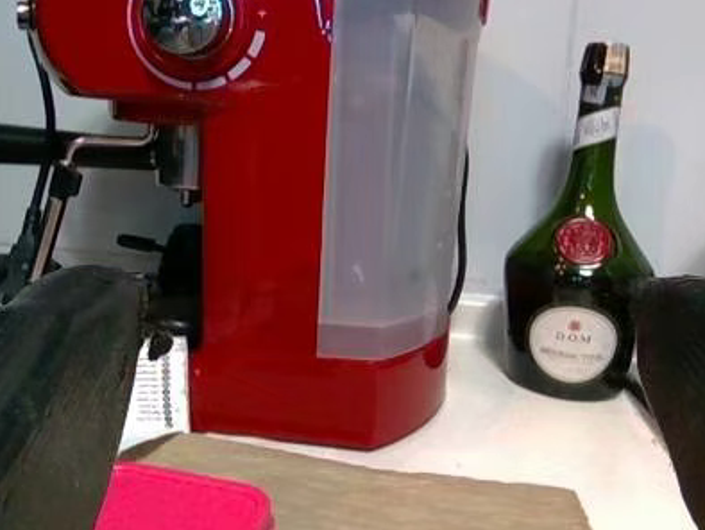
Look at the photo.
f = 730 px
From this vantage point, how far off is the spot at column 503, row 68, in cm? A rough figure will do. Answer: About 55 cm.
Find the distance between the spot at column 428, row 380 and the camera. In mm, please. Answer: The depth is 432 mm.
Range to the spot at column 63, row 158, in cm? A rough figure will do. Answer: The camera is 41 cm from the spot at column 63, row 158.
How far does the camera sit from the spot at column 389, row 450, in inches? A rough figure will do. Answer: It's 16 in away.
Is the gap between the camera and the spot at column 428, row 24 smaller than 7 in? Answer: No.
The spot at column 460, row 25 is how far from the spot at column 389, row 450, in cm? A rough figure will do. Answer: That's roughly 23 cm.
